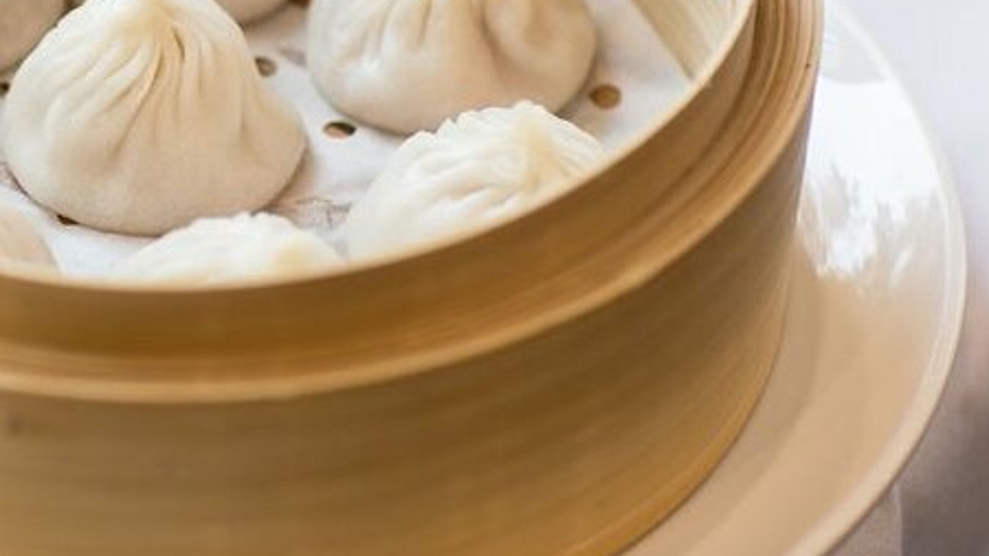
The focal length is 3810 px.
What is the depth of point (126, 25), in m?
0.61
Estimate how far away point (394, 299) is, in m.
0.52
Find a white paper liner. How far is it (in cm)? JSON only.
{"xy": [280, 42], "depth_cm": 66.5}
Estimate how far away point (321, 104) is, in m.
0.64
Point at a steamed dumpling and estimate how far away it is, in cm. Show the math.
Position in the image: (148, 113)
Edge pixels: (7, 95), (302, 132)
Size in the image = √((302 − 7)² + (132 − 95)²) = 297 px
Physical size ≈ 4.8 cm
Depth = focal length × physical size ÷ size in the image = 3810 × 4.8 ÷ 297 = 61.6 cm
